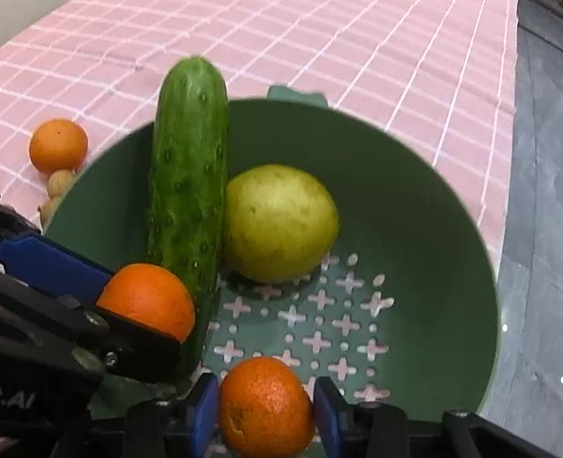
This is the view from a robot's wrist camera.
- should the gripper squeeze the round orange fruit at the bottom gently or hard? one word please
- gently
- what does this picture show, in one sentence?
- a robot-style gripper is over a green bowl of fruit and a cucumber on a pink checked tablecloth.
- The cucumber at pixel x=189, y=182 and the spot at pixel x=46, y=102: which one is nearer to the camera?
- The cucumber at pixel x=189, y=182
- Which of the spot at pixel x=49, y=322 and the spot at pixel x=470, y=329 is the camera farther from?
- The spot at pixel x=470, y=329
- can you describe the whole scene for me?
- a dark green bowl with holes in its base sits on a pink cloth with white grid lines, holding a cucumber, a round yellow-green fruit and orange citrus-like fruits. a black gripper with blue parts reaches in from the lower left and bottom. another small orange fruit lies on the cloth outside the bowl.
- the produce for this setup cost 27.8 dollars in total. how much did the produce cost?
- the produce cost 27.8 dollars.
